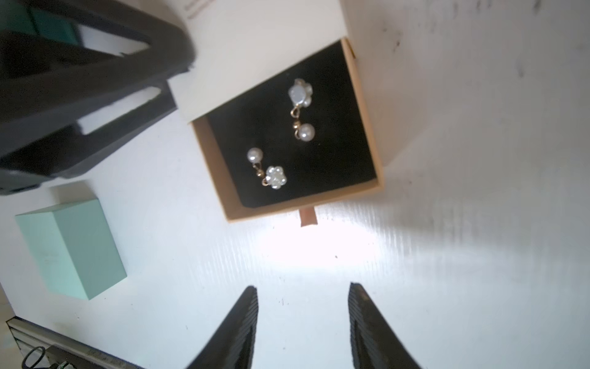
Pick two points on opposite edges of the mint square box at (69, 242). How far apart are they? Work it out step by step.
Physical size ≈ 9.5 cm
Endpoints: (55, 205), (90, 298)
Size in pixels = √((90 − 55)² + (298 − 205)²) = 99 px
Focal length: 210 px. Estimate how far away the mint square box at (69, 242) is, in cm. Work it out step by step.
Depth = focal length × physical size / size in pixels = 210 × 9.5 / 99 = 20.2 cm
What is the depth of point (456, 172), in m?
0.100
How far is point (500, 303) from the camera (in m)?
0.107
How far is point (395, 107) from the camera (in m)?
0.102
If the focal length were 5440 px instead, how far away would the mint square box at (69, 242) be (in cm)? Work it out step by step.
Depth = focal length × physical size / size in pixels = 5440 × 9.5 / 99 = 522.0 cm
